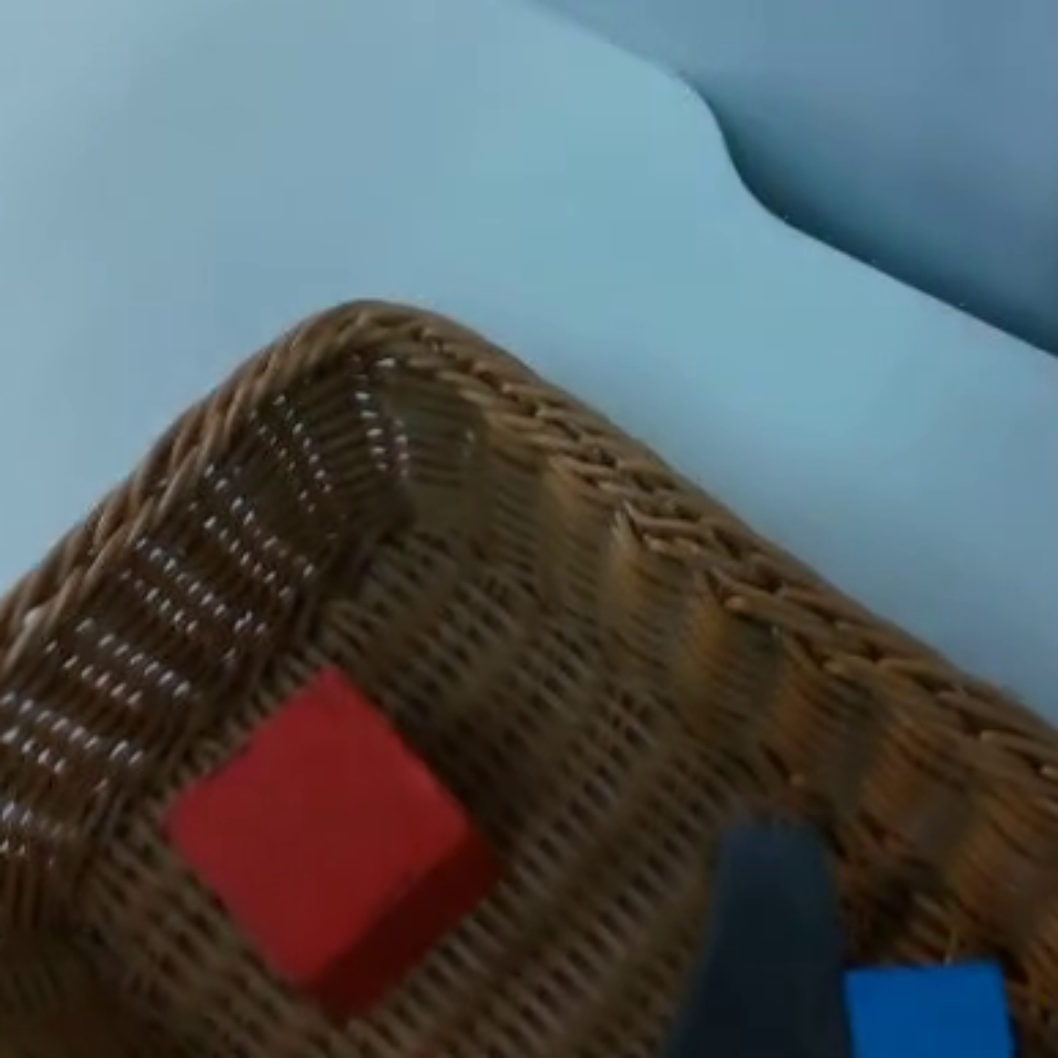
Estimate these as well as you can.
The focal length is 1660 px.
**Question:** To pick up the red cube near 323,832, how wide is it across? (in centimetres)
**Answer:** 4.9 cm.

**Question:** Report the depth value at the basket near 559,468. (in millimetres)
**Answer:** 382 mm.

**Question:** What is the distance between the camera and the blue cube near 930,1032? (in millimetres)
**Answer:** 317 mm.

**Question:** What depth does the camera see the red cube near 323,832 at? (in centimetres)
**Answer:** 34.8 cm.

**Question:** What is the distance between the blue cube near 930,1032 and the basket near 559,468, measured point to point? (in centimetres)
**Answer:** 14.5 cm.

